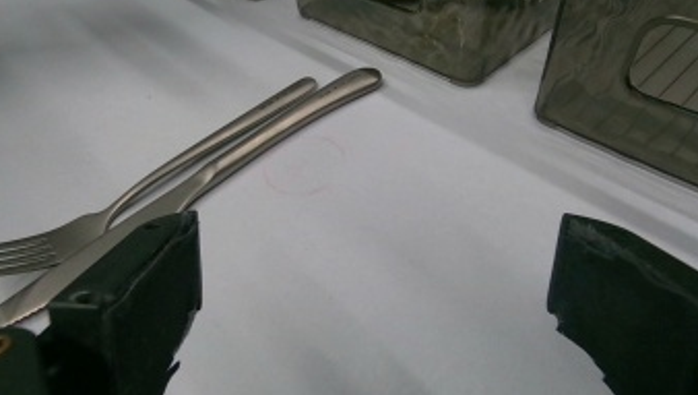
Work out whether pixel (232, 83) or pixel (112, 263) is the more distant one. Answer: pixel (232, 83)
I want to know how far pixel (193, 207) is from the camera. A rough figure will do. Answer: 20 cm
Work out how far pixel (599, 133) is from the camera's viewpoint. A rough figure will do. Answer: 20 cm
